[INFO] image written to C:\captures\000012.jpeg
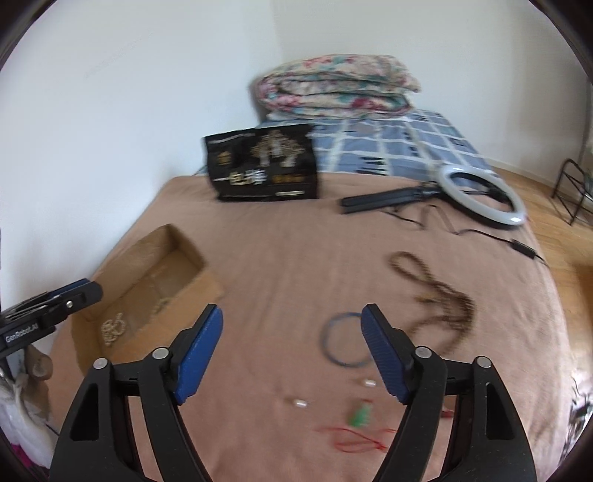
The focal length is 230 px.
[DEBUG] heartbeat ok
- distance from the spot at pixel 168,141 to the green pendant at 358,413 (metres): 0.781
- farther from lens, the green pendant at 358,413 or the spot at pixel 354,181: spot at pixel 354,181
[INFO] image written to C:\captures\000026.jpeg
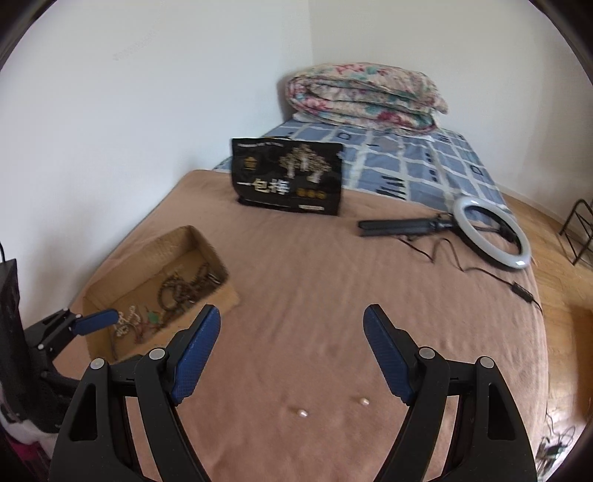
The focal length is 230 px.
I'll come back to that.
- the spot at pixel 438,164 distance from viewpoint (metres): 0.672
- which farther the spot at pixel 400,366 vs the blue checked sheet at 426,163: blue checked sheet at 426,163
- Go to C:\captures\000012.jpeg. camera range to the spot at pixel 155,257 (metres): 0.369
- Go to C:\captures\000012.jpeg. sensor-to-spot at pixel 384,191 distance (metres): 0.405
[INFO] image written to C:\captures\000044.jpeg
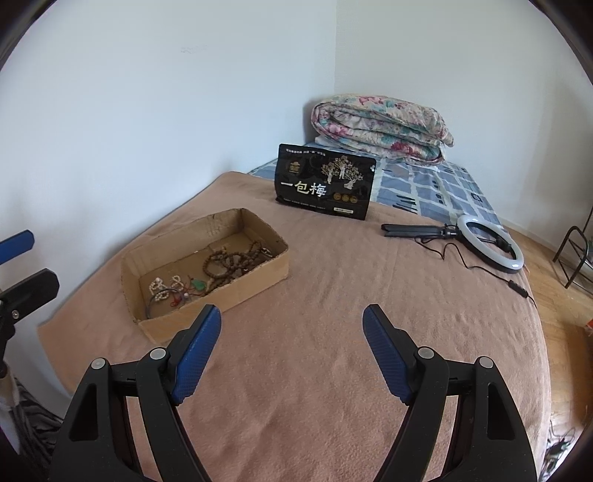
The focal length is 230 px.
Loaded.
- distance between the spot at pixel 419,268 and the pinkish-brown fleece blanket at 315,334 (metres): 0.258
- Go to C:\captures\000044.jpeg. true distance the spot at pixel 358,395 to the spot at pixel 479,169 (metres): 1.697
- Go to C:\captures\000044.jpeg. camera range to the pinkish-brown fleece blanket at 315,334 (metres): 0.299
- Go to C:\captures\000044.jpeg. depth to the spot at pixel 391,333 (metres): 0.086
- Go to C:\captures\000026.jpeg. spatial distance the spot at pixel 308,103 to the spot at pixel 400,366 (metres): 1.102
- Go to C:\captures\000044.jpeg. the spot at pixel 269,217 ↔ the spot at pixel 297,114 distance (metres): 0.774
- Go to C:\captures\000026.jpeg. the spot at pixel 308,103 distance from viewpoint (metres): 0.910
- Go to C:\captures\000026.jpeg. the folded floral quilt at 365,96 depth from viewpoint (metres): 0.816
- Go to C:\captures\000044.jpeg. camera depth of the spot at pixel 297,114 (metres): 1.015
